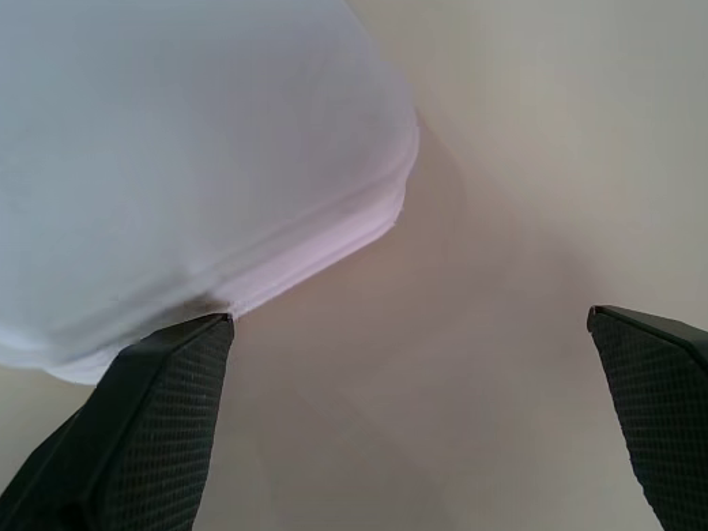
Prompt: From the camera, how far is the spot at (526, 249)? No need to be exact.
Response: Around 12 cm.

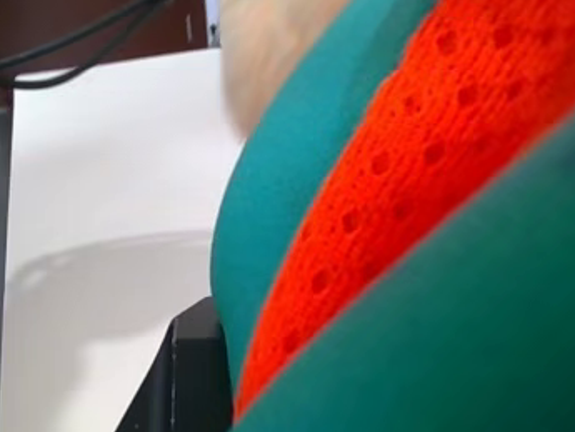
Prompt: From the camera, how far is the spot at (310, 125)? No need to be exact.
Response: Around 7 cm.

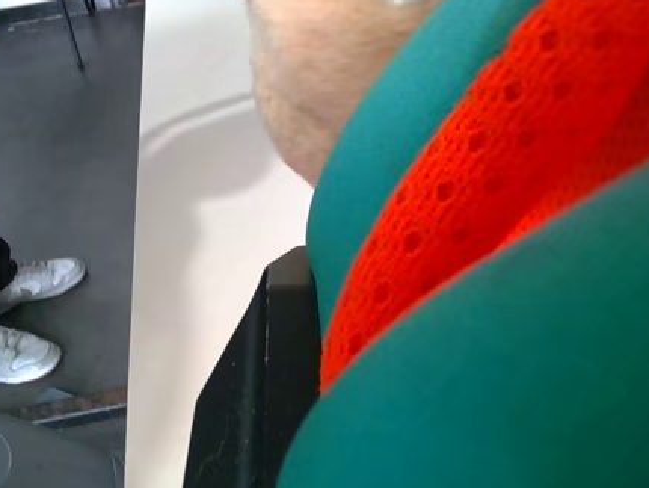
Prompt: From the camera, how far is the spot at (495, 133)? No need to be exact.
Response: Around 6 cm.

